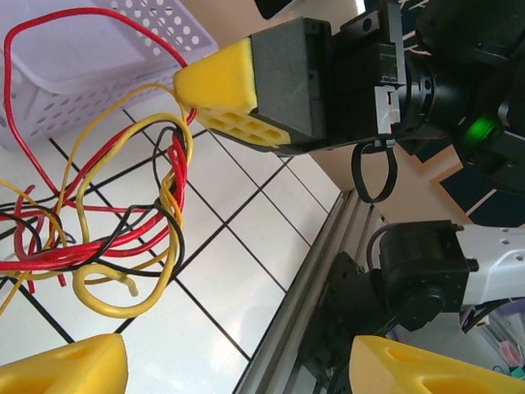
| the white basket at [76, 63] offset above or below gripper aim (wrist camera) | up: 39mm |
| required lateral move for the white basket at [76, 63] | left |
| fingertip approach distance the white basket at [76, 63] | 344mm |
